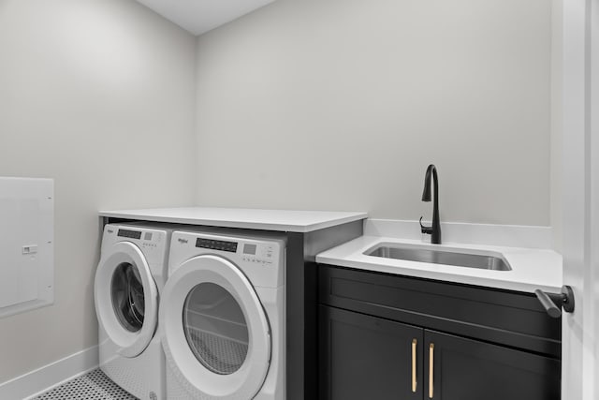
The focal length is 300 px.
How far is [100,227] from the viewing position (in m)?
2.03

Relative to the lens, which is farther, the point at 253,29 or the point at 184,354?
the point at 253,29

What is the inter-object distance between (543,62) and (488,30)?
0.32 m

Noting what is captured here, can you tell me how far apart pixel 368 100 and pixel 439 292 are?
130cm

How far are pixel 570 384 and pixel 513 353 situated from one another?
231mm

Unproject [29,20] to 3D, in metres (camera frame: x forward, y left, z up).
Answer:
(1.70, 1.54, 1.03)

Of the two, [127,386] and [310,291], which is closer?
[310,291]

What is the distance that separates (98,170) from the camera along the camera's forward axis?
2018 millimetres

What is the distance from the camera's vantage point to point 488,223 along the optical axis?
5.25ft

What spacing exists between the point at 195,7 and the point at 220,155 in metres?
1.16

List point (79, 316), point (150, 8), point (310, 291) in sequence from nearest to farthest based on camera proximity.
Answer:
point (310, 291)
point (79, 316)
point (150, 8)

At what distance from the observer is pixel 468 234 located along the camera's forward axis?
1640 mm

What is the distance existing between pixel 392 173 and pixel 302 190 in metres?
0.65

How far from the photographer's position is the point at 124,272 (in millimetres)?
1893

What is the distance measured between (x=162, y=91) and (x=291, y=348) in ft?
7.23

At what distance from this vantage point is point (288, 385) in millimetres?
1259

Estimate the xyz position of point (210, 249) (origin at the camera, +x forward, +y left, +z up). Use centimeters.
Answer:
(141, 42, -24)

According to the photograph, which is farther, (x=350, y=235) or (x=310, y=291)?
(x=350, y=235)

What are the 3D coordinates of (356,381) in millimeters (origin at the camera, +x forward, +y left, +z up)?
(1233, -235, -754)

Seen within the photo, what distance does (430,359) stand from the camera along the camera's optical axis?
108cm

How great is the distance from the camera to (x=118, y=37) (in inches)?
84.1

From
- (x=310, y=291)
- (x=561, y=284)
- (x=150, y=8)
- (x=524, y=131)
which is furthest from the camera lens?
(x=150, y=8)

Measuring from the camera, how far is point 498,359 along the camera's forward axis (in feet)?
3.20
